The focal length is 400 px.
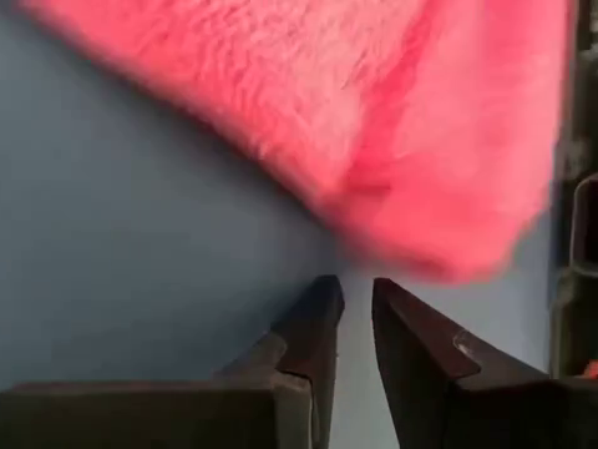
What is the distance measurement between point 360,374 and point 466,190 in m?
0.063

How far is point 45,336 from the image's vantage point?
3.00 inches

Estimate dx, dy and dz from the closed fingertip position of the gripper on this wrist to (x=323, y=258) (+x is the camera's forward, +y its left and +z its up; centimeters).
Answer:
(0.0, 0.8, 1.1)

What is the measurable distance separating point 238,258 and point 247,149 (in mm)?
25

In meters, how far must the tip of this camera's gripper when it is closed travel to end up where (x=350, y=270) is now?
0.009

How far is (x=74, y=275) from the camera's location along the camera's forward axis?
0.078 m

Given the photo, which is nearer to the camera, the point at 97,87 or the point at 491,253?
the point at 97,87

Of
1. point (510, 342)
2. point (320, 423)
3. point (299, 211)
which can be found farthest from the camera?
point (510, 342)

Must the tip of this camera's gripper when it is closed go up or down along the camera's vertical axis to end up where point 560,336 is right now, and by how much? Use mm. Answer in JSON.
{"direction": "down", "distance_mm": 35}

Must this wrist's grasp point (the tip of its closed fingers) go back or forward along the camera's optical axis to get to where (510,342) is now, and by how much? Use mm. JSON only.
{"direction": "forward", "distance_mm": 58}

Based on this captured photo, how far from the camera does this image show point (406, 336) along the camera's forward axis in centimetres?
7.4

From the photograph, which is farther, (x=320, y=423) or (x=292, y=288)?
(x=292, y=288)

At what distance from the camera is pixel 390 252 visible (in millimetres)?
110

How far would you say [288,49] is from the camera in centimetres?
9.0

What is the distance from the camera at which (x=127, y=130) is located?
8.0 cm

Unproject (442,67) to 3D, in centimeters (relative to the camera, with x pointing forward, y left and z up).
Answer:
(11.3, -4.1, 4.4)

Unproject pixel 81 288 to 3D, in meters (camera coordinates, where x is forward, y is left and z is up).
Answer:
(0.079, 0.042, -0.012)

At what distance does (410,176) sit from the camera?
0.108m

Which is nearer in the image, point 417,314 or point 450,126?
point 417,314

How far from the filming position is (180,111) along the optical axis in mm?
85

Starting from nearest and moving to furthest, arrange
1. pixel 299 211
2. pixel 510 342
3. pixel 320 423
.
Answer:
pixel 320 423 → pixel 299 211 → pixel 510 342

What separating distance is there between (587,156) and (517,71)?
83 mm

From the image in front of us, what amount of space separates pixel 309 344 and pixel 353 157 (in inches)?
2.04

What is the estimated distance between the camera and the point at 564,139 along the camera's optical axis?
168 millimetres

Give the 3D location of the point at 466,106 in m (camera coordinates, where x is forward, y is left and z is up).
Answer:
(0.116, -0.049, 0.035)

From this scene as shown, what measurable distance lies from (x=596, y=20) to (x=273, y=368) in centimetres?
19.5
